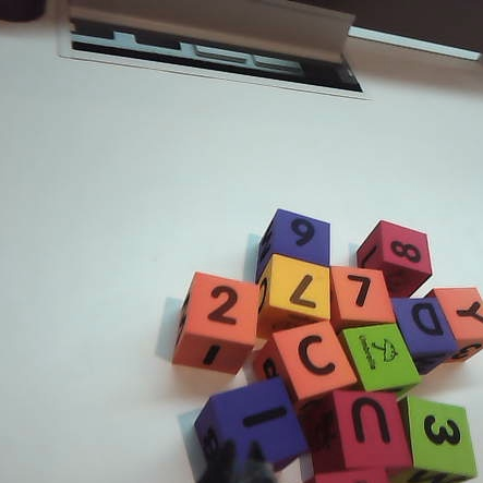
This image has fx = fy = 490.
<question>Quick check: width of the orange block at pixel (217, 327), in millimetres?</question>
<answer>52 mm</answer>
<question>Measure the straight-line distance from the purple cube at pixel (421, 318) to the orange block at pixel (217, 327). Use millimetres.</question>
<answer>175 mm</answer>
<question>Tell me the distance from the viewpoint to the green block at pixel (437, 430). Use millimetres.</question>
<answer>354 mm</answer>
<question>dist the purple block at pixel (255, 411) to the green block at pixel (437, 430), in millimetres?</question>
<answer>136 mm</answer>
